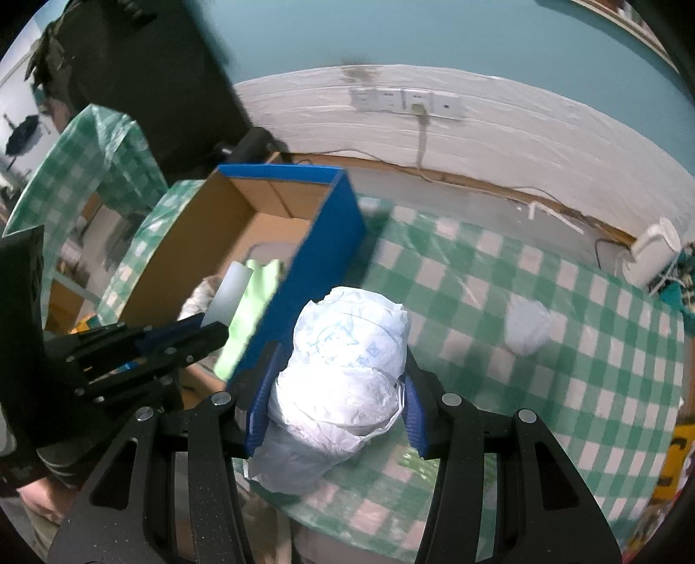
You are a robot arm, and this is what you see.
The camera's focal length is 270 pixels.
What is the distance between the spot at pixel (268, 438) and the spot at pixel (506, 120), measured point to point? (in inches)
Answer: 33.1 inches
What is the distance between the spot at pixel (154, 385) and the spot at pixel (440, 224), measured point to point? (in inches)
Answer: 13.3 inches
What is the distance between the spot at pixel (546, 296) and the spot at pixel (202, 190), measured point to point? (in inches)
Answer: 19.5 inches
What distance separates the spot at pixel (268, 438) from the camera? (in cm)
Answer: 8.0 centimetres
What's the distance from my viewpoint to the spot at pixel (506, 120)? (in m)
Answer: 0.534 metres
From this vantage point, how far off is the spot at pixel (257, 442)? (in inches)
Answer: 2.7 inches
